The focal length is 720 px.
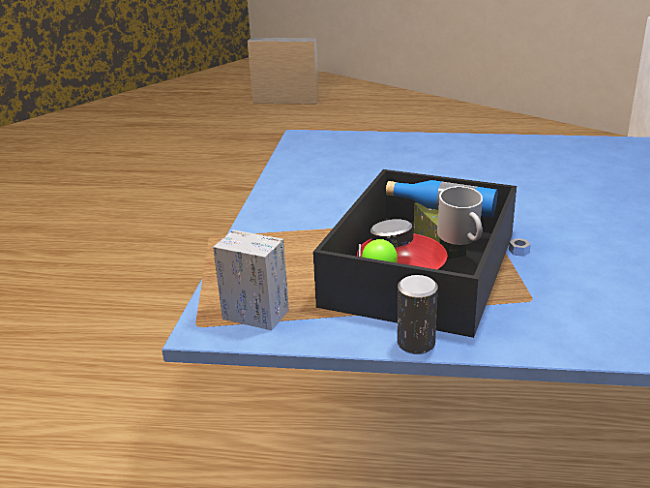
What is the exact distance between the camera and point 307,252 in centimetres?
154.2

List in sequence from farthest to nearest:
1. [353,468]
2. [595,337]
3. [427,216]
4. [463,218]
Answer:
[353,468] → [427,216] → [463,218] → [595,337]

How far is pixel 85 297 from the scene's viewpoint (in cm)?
255.3

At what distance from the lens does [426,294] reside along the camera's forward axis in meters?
1.16

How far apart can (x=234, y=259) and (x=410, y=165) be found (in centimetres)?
82.9

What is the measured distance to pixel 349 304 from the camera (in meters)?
1.32

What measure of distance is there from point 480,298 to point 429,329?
12.1 cm

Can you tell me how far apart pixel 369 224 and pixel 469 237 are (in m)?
0.26

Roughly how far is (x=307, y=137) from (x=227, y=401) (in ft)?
2.61

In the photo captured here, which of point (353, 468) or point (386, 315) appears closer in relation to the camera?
point (386, 315)

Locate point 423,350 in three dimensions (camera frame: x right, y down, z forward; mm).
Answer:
(165, 179, 1207)

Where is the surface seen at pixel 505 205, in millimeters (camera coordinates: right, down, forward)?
(363, -77, 1431)

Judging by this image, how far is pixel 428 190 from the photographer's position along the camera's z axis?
1.49 m

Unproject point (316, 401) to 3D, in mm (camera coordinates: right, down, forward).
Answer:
(-23, 440, 2021)

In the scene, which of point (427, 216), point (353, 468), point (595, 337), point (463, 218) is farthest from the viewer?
point (353, 468)

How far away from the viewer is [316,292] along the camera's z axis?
133.7 cm

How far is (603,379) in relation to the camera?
1162 millimetres

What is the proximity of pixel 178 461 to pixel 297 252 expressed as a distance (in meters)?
0.69

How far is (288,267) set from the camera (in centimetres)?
148.8

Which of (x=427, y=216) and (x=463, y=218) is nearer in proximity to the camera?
(x=463, y=218)

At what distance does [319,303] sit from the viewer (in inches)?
53.01

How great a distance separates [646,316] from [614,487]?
0.62 meters
